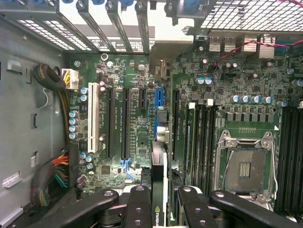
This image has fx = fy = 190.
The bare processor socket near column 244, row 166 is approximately 5.4 centimetres in width.
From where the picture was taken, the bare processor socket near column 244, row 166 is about 24.2 centimetres away.
